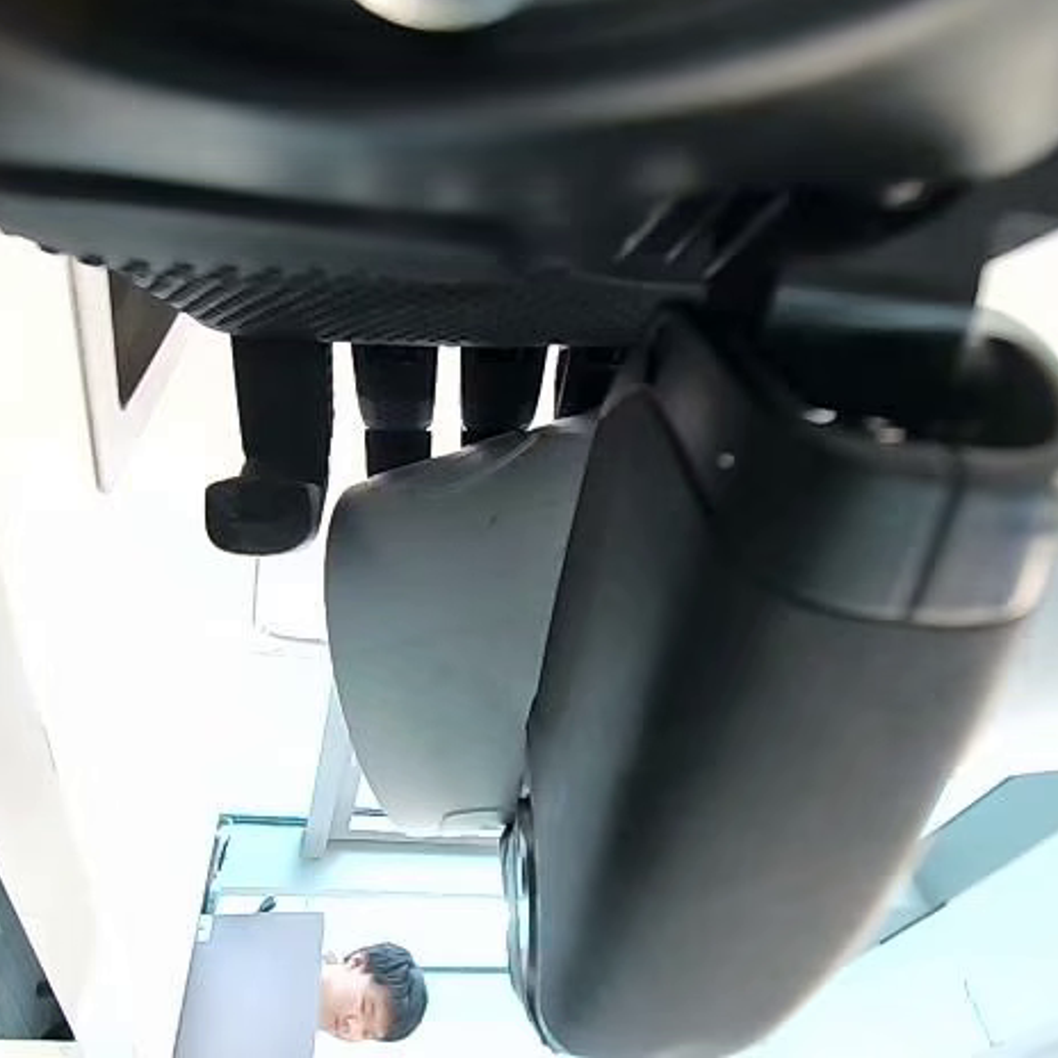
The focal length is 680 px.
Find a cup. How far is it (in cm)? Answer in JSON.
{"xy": [434, 625], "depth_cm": 10.5}
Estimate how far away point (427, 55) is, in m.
0.038
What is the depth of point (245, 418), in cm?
12.2
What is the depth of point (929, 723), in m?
0.047
